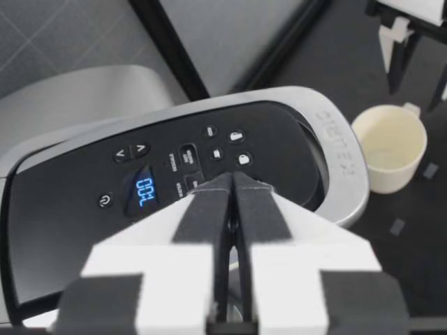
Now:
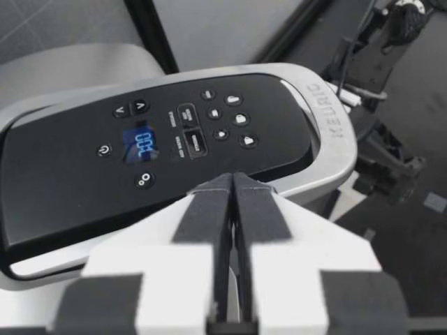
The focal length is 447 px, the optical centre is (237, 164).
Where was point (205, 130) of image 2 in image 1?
[207, 174]
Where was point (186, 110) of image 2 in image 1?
[187, 152]
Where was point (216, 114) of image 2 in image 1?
[218, 155]
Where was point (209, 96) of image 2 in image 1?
[211, 134]
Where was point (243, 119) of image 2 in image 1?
[246, 160]
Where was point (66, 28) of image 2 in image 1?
[71, 40]
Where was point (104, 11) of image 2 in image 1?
[109, 17]
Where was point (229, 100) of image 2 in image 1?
[232, 137]
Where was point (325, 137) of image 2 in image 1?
[335, 175]
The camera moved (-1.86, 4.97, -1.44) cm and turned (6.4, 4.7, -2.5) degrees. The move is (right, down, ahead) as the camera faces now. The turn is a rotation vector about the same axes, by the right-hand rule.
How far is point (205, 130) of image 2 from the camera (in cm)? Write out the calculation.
In image 1: (207, 174)
Lens distortion: small
With the camera's turn undone = (207, 174) rotated by (-6.4, -4.7, 2.5) degrees = (168, 222)
Shift in y = 222 - 130 = 92 px
Pixels from centre = 222 - 164 = 58 px
Depth = (focal length * move down - pixels from centre * move ahead) / shift = (447 * 4.97 - 58 * (-1.44)) / 92 = (2221.59 - (-83.52)) / 92 = 2305.11 / 92 = 25.1 cm
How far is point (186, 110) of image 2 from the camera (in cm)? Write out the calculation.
In image 1: (187, 152)
Lens distortion: small
With the camera's turn undone = (187, 152) rotated by (-6.4, -4.7, 2.5) degrees = (149, 199)
Shift in y = 199 - 110 = 89 px
Pixels from centre = 199 - 164 = 35 px
Depth = (focal length * move down - pixels from centre * move ahead) / shift = (447 * 4.97 - 35 * (-1.44)) / 89 = (2221.59 - (-50.4)) / 89 = 2271.99 / 89 = 25.5 cm
